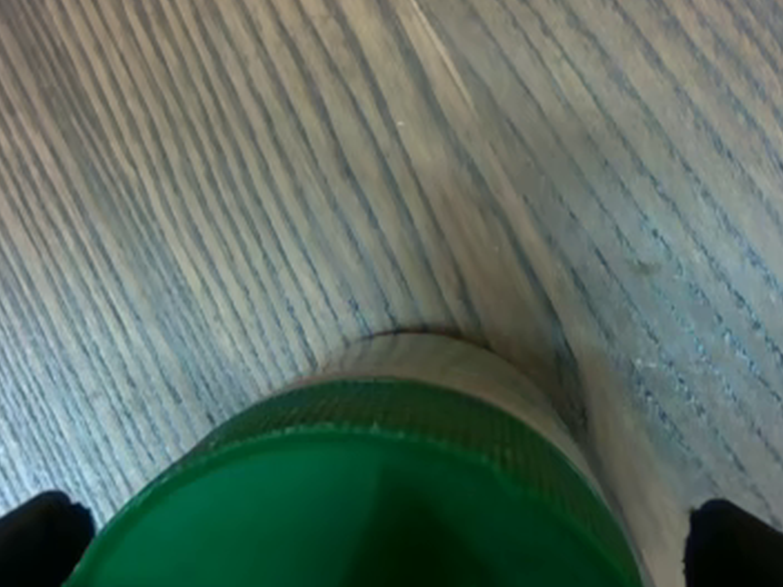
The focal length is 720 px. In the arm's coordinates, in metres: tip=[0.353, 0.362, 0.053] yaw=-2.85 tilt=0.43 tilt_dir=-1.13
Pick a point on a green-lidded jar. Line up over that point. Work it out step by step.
Green-lidded jar: at (377, 532)
Going straight down, the gripper lands at: (401, 535)
Gap right in the picture ≈ 0.000 m
Gap up in the picture ≈ 0.009 m
Picture right, in the arm's axes = (cos(yaw), sin(yaw)) = (cos(-2.85), sin(-2.85)) = (-0.958, -0.287)
Picture up, in the arm's axes = (-sin(yaw), cos(yaw)) = (0.287, -0.958)
Move = gap right · picture right + gap up · picture up = 0.000 · (-0.958, -0.287) + 0.009 · (0.287, -0.958) = (0.003, -0.009) m
Goal = tip + move = (0.353, 0.362) + (0.003, -0.009) = (0.356, 0.353) m
Distance to move = √(0.003² + (-0.009)²) = 0.009 m
Lined up already (within 0.02 m)? 0.009 < 0.02, so yes
